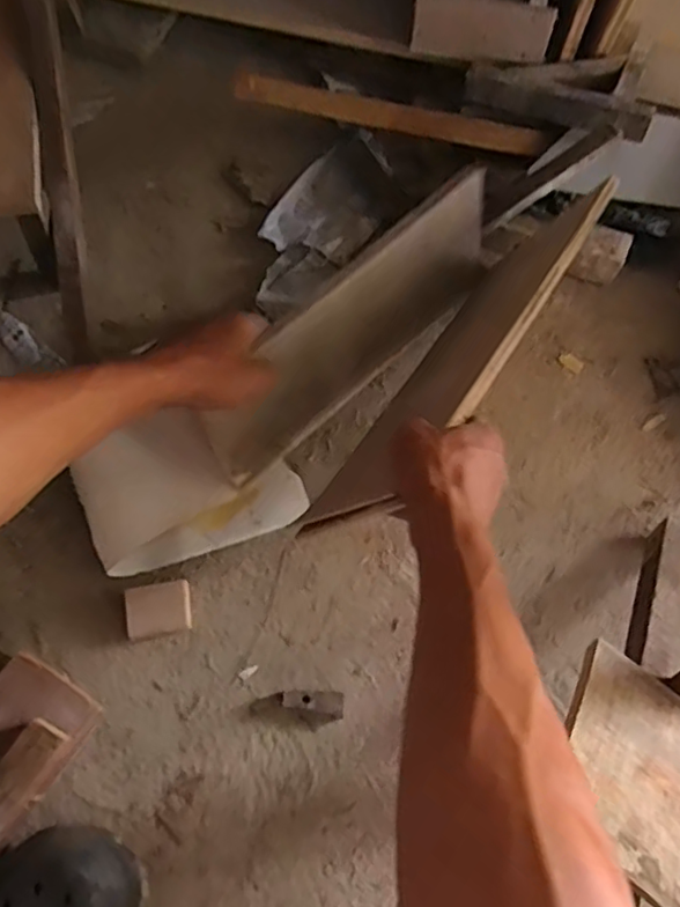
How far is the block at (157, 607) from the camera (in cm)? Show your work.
Opposite edges: (125, 615), (191, 604)
Physical size ≈ 5.8 cm
Apparent size = √((191 − 125)² + (615 − 604)²) = 67 px
Focal length ≈ 690 px
Depth = focal length × physical size ÷ apparent size = 690 × 5.8 ÷ 67 = 59.7 cm
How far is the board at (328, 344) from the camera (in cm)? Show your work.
Opposite edges: (212, 449), (481, 211)
Physical size ≈ 33.5 cm
Apparent size = √((481 − 212)² + (449 − 211)²) = 359 px
Depth = focal length × physical size ÷ apparent size = 690 × 33.5 ÷ 359 = 64.4 cm
